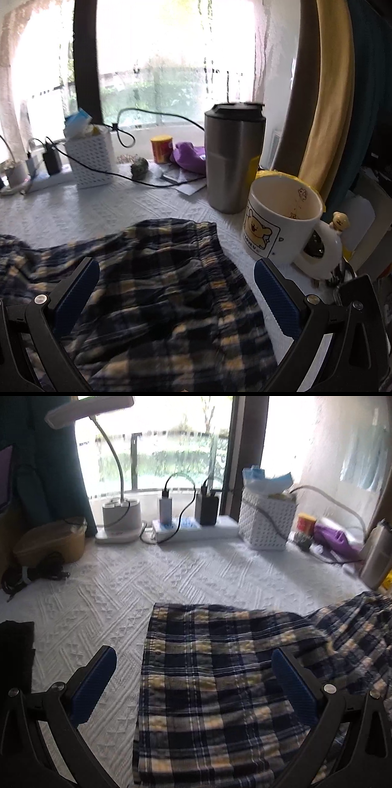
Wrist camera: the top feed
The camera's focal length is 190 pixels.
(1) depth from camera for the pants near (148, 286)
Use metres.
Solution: Looks like 0.176m.
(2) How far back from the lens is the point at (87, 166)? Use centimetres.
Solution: 36.3cm from the camera.
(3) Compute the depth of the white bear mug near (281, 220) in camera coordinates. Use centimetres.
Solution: 18.0cm.
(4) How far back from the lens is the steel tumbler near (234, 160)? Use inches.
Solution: 9.9in from the camera.
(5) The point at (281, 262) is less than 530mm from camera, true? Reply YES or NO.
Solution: YES
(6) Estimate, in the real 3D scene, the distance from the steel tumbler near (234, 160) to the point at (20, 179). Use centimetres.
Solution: Best guess: 60.6cm.
